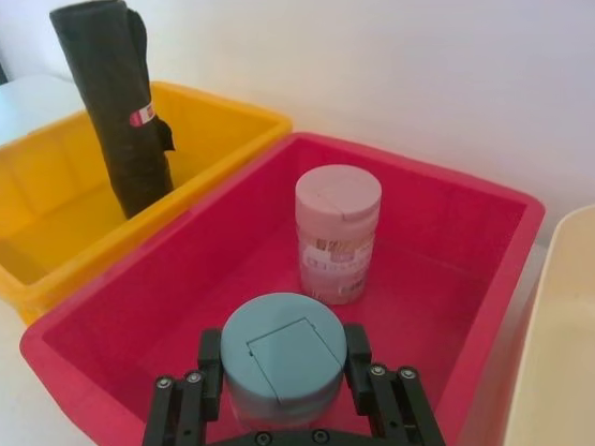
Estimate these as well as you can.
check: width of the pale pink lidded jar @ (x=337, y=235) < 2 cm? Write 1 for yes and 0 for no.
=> 0
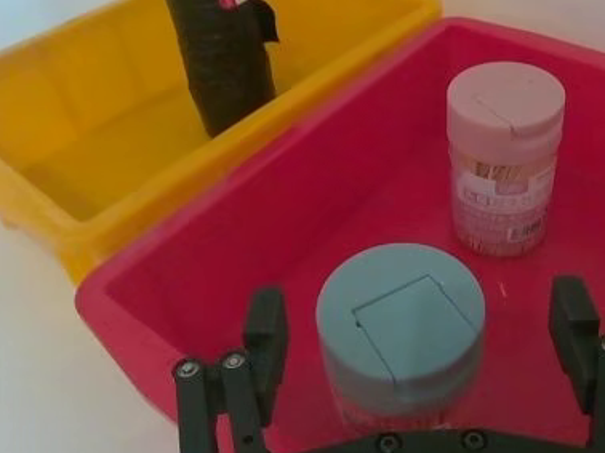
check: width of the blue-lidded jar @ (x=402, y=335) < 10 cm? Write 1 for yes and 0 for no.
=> 1
